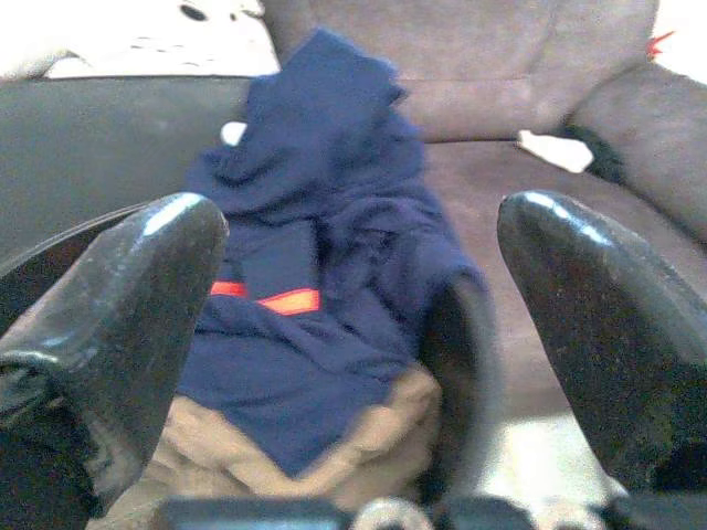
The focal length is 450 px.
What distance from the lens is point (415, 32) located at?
884 millimetres

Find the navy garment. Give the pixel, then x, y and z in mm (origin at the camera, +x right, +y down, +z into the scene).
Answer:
[319,253], at (-25, -4, 330)

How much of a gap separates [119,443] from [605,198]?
3.207ft

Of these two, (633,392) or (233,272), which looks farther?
(233,272)

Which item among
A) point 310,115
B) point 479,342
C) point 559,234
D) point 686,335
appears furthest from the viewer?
point 310,115

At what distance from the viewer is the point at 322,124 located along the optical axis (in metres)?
0.31

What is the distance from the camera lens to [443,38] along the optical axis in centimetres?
89.7

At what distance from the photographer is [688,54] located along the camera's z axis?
947 millimetres

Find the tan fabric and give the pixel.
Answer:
(241,454)

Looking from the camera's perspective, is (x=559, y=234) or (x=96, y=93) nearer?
(x=559, y=234)

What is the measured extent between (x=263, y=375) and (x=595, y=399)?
0.739 ft

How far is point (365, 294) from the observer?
1.019 feet

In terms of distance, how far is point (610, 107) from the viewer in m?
0.94

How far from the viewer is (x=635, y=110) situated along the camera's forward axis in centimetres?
89.4

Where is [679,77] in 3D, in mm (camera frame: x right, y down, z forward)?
(638, -352, 874)

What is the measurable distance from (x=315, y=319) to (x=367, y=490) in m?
0.11

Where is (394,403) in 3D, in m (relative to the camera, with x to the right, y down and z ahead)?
(0.025, 0.086, 0.265)

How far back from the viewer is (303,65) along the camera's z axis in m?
0.32

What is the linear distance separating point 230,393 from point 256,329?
1.91 inches
